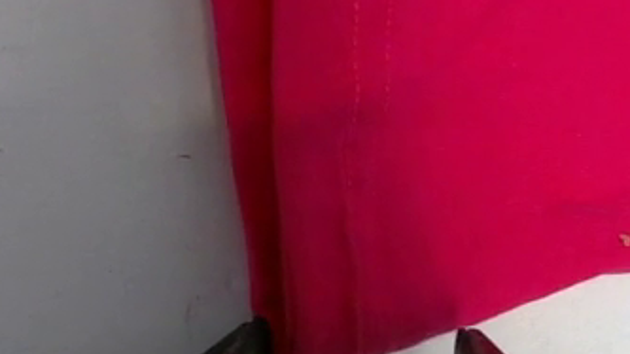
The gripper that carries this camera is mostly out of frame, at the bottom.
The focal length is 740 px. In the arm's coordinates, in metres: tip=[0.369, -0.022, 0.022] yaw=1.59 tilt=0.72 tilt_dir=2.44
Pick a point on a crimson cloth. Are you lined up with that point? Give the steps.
Crimson cloth: pixel (545, 42)
Where the gripper would land if lowered straight down: (356, 339)
Error right in the picture ~ 0.048 m
Error up in the picture ~ 0.056 m
Picture right, in the arm's axes = (cos(yaw), sin(yaw)) = (cos(1.59), sin(1.59)) = (-0.019, 1.000)
Picture up, in the arm's axes = (-sin(yaw), cos(yaw)) = (-1.000, -0.019)
Move = error right * picture right + error up * picture up = 0.048 * (-0.019, 1.000) + 0.056 * (-1.000, -0.019) = (-0.057, 0.047) m
New position = tip + move = (0.369, -0.022) + (-0.057, 0.047) = (0.312, 0.025) m
Length of the move = sqrt((-0.057)**2 + 0.047**2) = 0.074 m
Lined up (within 0.02 m)? 0.074 >= 0.02, so no
